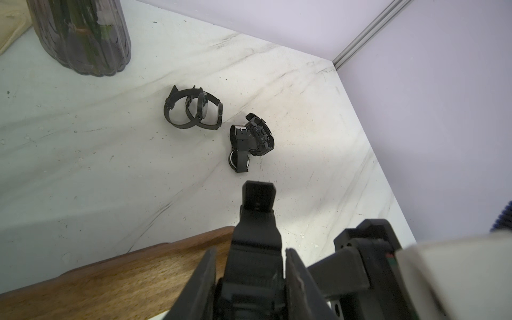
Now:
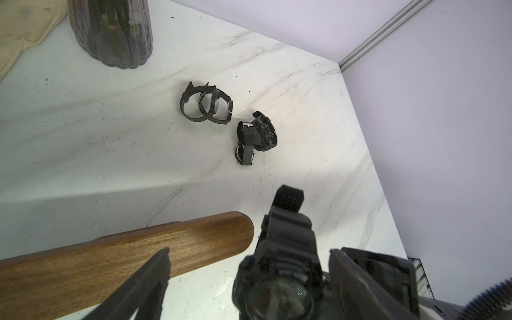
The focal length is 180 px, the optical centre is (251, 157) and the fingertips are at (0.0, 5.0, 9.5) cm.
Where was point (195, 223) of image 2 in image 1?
[180, 246]
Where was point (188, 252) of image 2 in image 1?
[173, 282]
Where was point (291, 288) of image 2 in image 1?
out of view
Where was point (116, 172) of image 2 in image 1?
[91, 191]
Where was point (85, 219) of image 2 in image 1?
[52, 249]
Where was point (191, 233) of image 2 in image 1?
[175, 258]
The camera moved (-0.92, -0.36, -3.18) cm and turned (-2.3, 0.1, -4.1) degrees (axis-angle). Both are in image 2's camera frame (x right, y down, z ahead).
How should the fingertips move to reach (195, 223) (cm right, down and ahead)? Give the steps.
In image 1: (180, 246)
Lens distortion: small
Without the rotation = (180, 246) rotated by (2.3, -0.1, 4.1) degrees = (175, 232)
Shift in x = 175 - 195 = -20 px
Pixels from centre = 175 - 251 = -76 px
Depth = (focal length × move right - pixels from centre × move ahead) / shift = (180 × (-0.92) - (-76) × (-3.18)) / (-20) = (-165.6 - 241.68) / (-20) = -407.28 / (-20) = 20.4 cm
Right of the camera ≈ -6.4 cm
Down from the camera ≈ 7.0 cm
From the fingertips = (right, down, depth) - fingertips = (-6.4, 7.0, 20.4) - (0.0, 5.0, 9.5) = (-6.4, 2.0, 10.9) cm
Between the fingers? no
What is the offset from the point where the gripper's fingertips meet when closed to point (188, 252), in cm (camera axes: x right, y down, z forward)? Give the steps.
In image 1: (173, 282)
Lens distortion: small
Without the rotation = (173, 282) rotated by (2.3, -0.1, 4.1) degrees = (166, 266)
Shift in x = 166 - 188 = -22 px
Pixels from centre = 166 - 251 = -85 px
Depth = (focal length × move right - pixels from centre × move ahead) / shift = (180 × (-0.92) - (-85) × (-3.18)) / (-22) = (-165.6 - 270.3) / (-22) = -435.9 / (-22) = 19.8 cm
Right of the camera ≈ -6.9 cm
Down from the camera ≈ 9.7 cm
From the fingertips = (right, down, depth) - fingertips = (-6.9, 9.7, 19.8) - (0.0, 5.0, 9.5) = (-6.9, 4.7, 10.3) cm
Between the fingers? no
